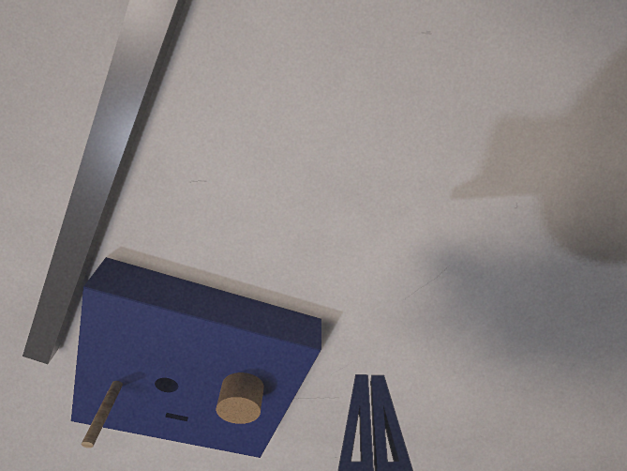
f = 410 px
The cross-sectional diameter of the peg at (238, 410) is 2.1 cm.
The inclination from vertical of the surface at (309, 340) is 0°.
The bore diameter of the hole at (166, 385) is 1.1 cm.
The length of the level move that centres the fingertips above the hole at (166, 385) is 11.6 cm.
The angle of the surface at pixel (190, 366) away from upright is 90°.
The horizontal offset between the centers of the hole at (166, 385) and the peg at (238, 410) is 3.8 cm.
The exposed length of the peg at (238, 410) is 1.4 cm.
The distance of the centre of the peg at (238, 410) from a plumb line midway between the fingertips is 9.0 cm.
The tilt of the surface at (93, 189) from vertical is 90°.
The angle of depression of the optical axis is 58°.
